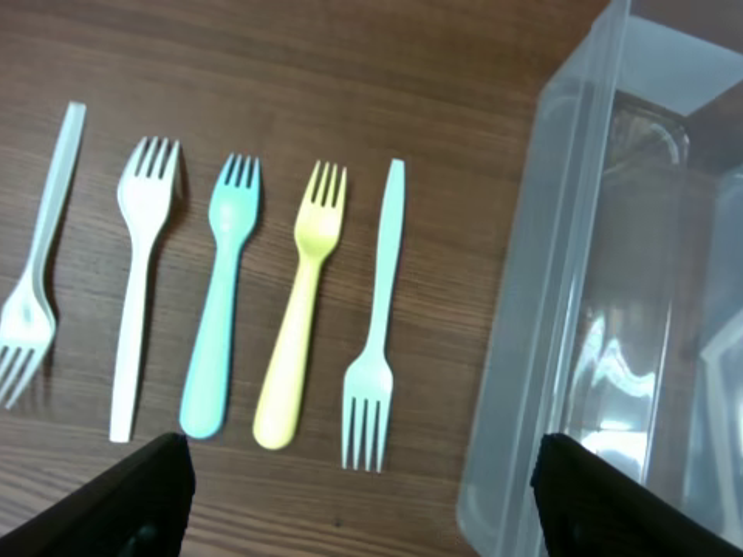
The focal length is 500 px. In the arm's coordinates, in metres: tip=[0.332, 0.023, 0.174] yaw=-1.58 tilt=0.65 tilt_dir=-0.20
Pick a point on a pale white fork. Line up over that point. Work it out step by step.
Pale white fork: at (25, 330)
Where the gripper would land: (316, 401)
Gap right in the image ≈ -0.150 m
Gap up in the image ≈ 0.035 m
Image right, in the arm's axes = (cos(yaw), sin(yaw)) = (cos(-1.58), sin(-1.58)) = (-0.009, -1.000)
Image up, in the arm's axes = (-sin(yaw), cos(yaw)) = (1.000, -0.009)
Move = gap right · image right + gap up · image up = -0.150 · (-0.009, -1.000) + 0.035 · (1.000, -0.009) = (0.036, 0.150) m
New position = tip + move = (0.332, 0.023) + (0.036, 0.150) = (0.368, 0.173) m
Length of the move = √(0.036² + 0.150²) = 0.154 m
Lined up to begin with (within 0.02 m)? 0.154 ≥ 0.02, so no
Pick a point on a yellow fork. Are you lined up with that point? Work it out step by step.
Yellow fork: at (322, 208)
Where the gripper would land: (316, 401)
Gap right in the image ≈ 0.000 m
Gap up in the image ≈ 0.110 m
Image right, in the arm's axes = (cos(yaw), sin(yaw)) = (cos(-1.58), sin(-1.58)) = (-0.009, -1.000)
Image up, in the arm's axes = (-sin(yaw), cos(yaw)) = (1.000, -0.009)
Move = gap right · image right + gap up · image up = 0.000 · (-0.009, -1.000) + 0.110 · (1.000, -0.009) = (0.110, -0.001) m
New position = tip + move = (0.332, 0.023) + (0.110, -0.001) = (0.442, 0.022) m
Length of the move = √(0.110² + (-0.001)²) = 0.110 m
Lined up (within 0.02 m)? 0.110 ≥ 0.02, so no
